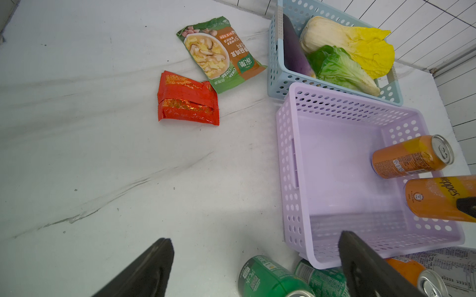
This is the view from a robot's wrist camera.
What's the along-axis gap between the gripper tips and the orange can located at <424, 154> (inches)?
Approximately 7.6 in.
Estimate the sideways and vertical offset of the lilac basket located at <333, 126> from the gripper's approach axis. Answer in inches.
Aligning the claw with the lilac basket located at <333, 126> in the gripper's own frame takes 8.0 in to the right and 1.6 in down.
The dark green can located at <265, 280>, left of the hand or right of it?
It's right for the dark green can located at <265, 280>.
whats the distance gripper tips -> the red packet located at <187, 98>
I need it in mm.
236 mm from the fingertips.
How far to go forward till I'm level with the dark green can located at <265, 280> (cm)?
4.3 cm in the pointing direction.
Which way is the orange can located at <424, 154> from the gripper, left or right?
Right.
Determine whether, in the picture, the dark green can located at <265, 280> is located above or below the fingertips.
The dark green can located at <265, 280> appears below the fingertips in the picture.
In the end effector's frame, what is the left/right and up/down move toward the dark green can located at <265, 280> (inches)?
To center the dark green can located at <265, 280> on the tool axis, the gripper moves 0.9 in to the right and 4.7 in down.
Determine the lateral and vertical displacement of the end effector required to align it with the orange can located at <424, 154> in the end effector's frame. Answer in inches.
To center the orange can located at <424, 154> on the tool axis, the gripper moves 12.3 in to the right and 2.0 in down.
